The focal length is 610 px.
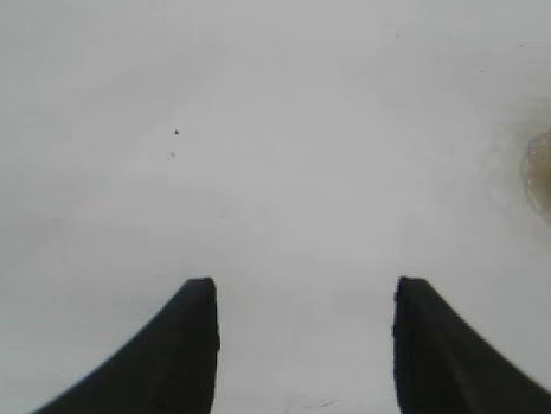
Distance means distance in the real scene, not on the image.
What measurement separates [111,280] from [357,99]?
22.2cm

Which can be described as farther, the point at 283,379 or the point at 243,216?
the point at 243,216

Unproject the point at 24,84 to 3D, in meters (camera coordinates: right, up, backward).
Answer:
(-0.178, 0.087, -0.445)

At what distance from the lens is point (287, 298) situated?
1.213 feet

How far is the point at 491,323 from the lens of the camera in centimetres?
37.0

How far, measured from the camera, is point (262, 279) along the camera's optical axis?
1.232 feet

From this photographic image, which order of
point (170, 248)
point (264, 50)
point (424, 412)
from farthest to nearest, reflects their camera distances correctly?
1. point (264, 50)
2. point (170, 248)
3. point (424, 412)

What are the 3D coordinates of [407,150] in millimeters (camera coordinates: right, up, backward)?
(95, 41, -439)

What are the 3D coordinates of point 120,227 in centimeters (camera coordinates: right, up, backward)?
(-9.6, -1.2, -38.9)

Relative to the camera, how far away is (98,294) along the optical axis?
1.193ft

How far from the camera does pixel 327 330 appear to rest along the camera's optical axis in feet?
1.183

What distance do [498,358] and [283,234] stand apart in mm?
304

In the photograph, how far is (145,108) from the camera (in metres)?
0.441

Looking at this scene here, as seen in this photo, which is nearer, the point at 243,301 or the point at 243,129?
the point at 243,301

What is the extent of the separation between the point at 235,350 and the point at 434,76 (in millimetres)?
272

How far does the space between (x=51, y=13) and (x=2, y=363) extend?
0.910 feet

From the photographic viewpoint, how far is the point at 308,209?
0.405 metres

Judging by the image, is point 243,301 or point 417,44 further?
point 417,44

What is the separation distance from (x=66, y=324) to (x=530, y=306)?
276 millimetres

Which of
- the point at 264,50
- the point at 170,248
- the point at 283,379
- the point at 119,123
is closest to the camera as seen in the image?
the point at 283,379

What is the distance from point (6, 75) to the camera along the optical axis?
0.448 metres

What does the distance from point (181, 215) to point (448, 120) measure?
21.3 cm

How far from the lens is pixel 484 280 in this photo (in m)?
0.385
